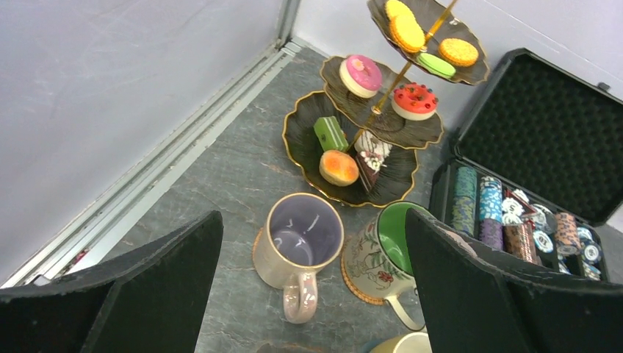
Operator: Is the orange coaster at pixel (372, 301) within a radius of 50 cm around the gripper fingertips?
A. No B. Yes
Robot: B.
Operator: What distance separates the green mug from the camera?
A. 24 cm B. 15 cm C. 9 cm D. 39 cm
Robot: D.
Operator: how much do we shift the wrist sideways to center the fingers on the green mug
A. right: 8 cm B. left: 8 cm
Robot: A.
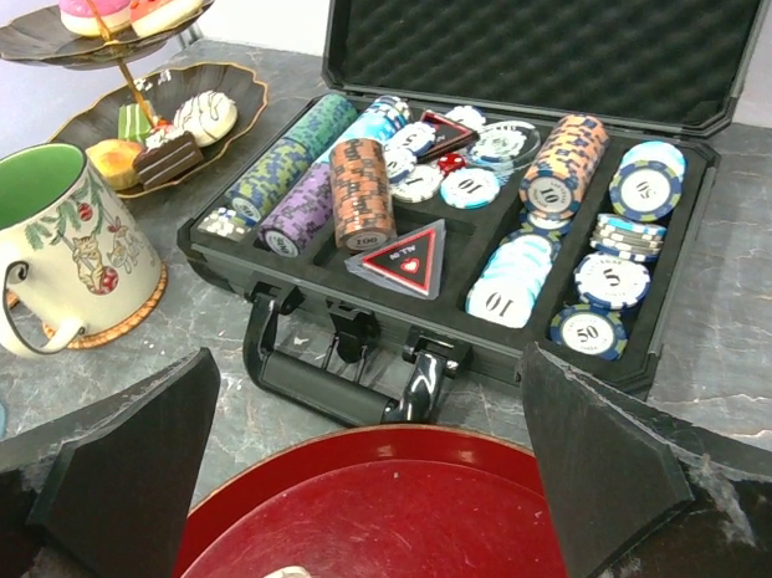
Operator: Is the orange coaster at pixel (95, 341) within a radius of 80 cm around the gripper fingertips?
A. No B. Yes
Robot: B.
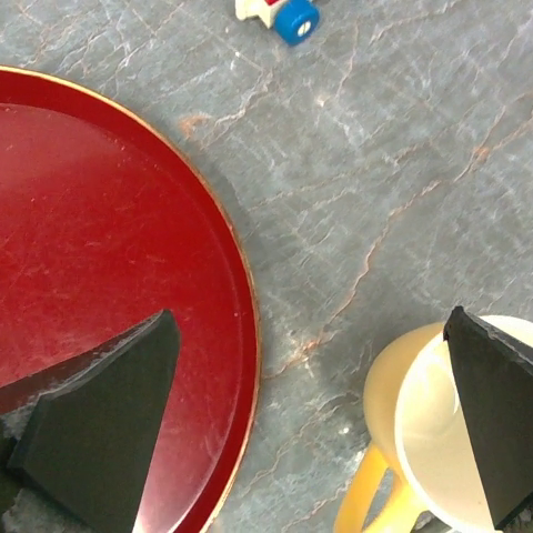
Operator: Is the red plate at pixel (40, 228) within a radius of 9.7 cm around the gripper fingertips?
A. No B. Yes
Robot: A.
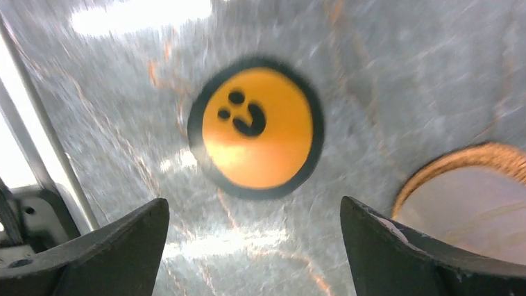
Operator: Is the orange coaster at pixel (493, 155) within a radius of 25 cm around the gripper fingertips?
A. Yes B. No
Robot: A.
